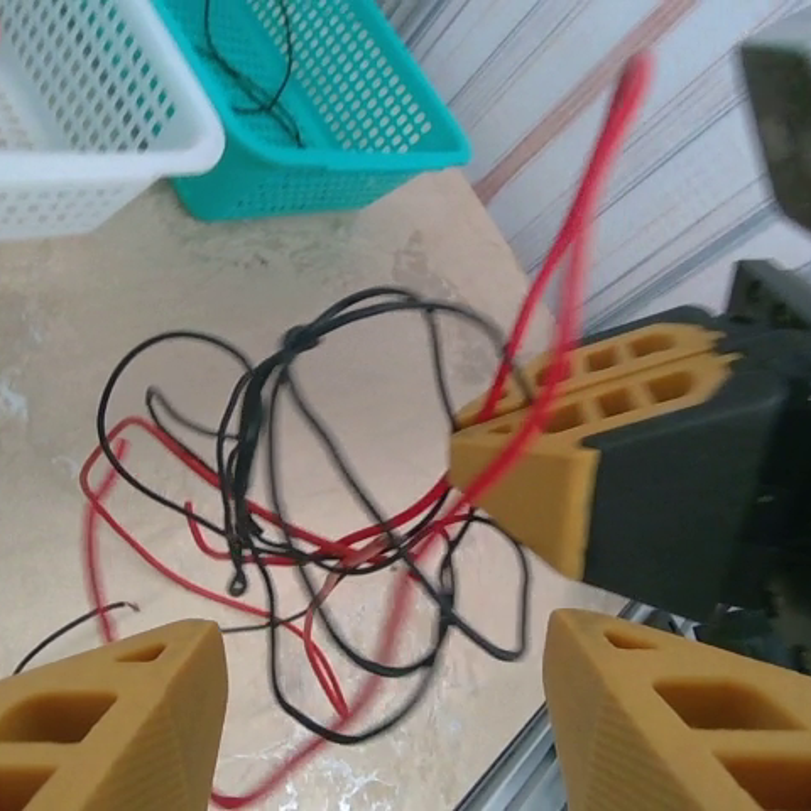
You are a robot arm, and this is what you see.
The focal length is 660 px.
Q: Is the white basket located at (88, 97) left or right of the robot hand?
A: Left.
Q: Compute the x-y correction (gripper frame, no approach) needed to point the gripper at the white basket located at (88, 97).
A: 7.0 in left; 2.5 in up.
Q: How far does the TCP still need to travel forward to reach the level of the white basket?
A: 14.5 in.
